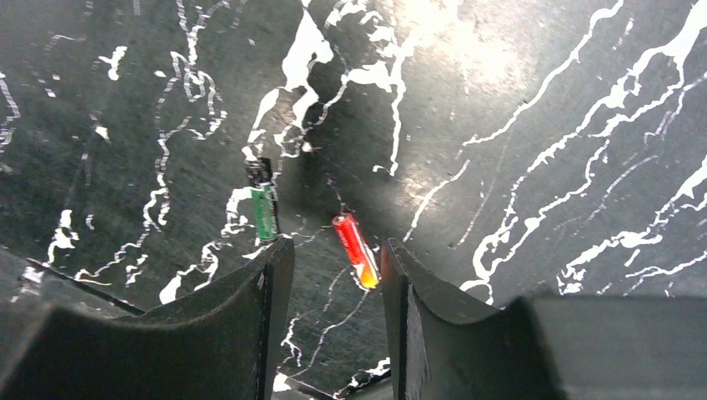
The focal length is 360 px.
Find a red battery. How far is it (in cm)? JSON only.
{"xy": [355, 249], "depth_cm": 18.8}
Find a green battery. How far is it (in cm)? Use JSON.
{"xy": [264, 209], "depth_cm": 17.9}
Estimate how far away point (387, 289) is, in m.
0.130
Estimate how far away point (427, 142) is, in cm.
17.2
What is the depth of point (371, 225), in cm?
19.2
